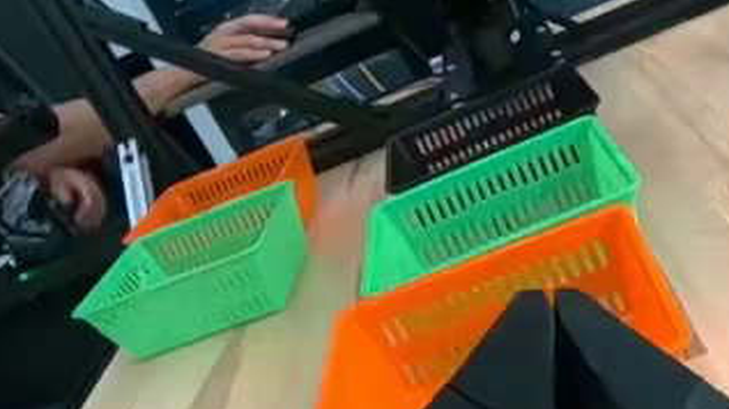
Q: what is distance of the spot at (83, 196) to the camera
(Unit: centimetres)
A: 90.0
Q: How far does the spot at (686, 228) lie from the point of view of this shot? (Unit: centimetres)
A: 39.4
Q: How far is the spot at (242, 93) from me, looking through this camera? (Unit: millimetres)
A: 774
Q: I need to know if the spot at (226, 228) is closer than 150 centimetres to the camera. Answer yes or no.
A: yes
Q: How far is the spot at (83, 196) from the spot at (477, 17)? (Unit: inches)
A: 19.4
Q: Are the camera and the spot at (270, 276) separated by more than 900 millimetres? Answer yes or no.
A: no
